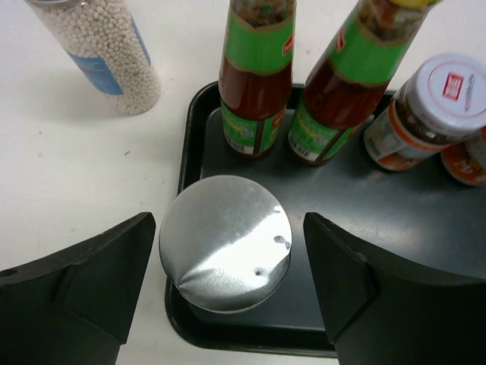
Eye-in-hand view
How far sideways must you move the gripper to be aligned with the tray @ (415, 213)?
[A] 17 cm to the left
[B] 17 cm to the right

B

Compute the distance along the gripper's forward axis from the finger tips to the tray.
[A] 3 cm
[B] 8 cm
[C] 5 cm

B

